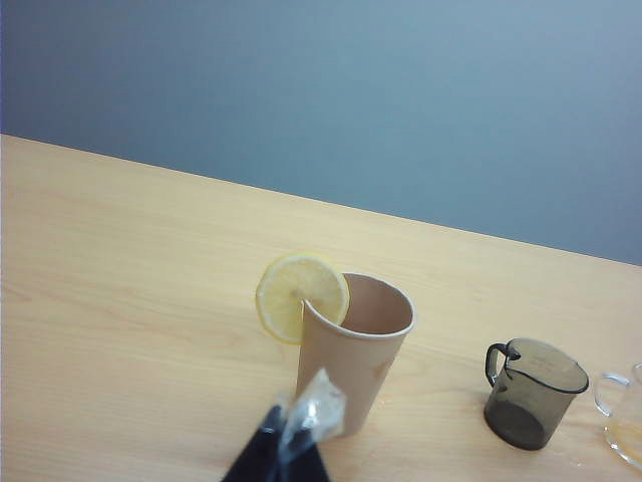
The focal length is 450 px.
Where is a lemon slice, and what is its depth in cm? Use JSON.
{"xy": [299, 276], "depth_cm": 28.4}
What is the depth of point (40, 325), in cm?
34.3
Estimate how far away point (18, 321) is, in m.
0.342
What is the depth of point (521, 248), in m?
0.723
